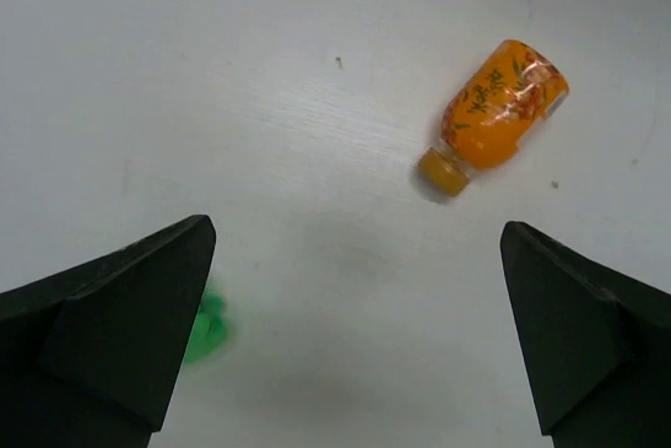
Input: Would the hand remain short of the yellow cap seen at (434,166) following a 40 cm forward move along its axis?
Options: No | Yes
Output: No
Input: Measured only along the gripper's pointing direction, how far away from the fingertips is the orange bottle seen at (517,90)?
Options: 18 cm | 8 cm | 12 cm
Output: 18 cm
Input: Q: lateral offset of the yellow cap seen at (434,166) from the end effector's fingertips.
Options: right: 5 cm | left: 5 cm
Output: right: 5 cm
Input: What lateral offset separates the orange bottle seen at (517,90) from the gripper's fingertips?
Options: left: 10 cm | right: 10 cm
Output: right: 10 cm
